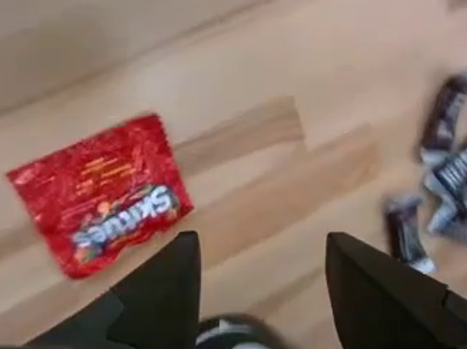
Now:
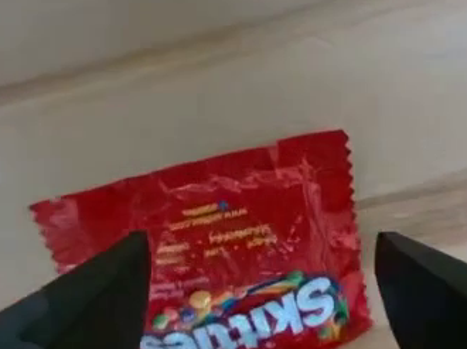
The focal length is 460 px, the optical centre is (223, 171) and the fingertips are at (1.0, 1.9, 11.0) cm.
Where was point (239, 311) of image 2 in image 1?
[123, 209]
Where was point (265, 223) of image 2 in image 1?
[128, 163]
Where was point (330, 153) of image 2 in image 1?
[152, 125]
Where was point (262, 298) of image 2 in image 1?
[133, 201]
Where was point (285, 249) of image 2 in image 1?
[140, 174]
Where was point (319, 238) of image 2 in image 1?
[156, 166]
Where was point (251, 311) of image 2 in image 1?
[129, 208]
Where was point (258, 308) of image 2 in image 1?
[132, 206]
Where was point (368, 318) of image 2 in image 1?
[190, 205]
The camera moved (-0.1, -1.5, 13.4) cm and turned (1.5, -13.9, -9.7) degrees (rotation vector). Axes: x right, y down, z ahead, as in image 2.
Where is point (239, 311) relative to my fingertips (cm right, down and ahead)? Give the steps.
Match in image 1: (123, 209)
Lens distortion: small
Without the rotation = (123, 209) rotated by (-1.5, 13.9, 9.7) degrees = (230, 212)
Shift in y = 212 - 311 = -99 px
Pixels from centre = 212 - 171 = 41 px
Depth = (focal length × move down - pixels from centre × move ahead) / shift = (460 × (-1.5) - 41 × 13.4) / (-99) = (-690 - 549.4) / (-99) = -1239.4 / (-99) = 12.5 cm
Right of the camera = (x - centre x) × depth / focal length = (239 - 223) × 12.5 / 460 = 0.4 cm
Down from the camera = (y - centre y) × depth / focal length = (311 - 171) × 12.5 / 460 = 3.8 cm
From the fingertips = (right, down, depth) - fingertips = (0.4, 3.8, 12.5) - (1.0, 1.9, 11.0) = (-0.6, 1.9, 1.5) cm
Between the fingers? no
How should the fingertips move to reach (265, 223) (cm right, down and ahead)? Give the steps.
Match in image 1: (128, 163)
Lens distortion: small
Without the rotation = (128, 163) rotated by (-1.5, 13.9, 9.7) degrees = (242, 169)
Shift in y = 169 - 223 = -54 px
Pixels from centre = 169 - 171 = -2 px
Depth = (focal length × move down - pixels from centre × move ahead) / shift = (460 × (-1.5) - (-2) × 13.4) / (-54) = (-690 - (-26.8)) / (-54) = -663.2 / (-54) = 12.3 cm
Right of the camera = (x - centre x) × depth / focal length = (265 - 223) × 12.3 / 460 = 1.1 cm
Down from the camera = (y - centre y) × depth / focal length = (223 - 171) × 12.3 / 460 = 1.4 cm
From the fingertips = (right, down, depth) - fingertips = (1.1, 1.4, 12.3) - (1.0, 1.9, 11.0) = (0.1, -0.5, 1.3) cm
Between the fingers? maybe
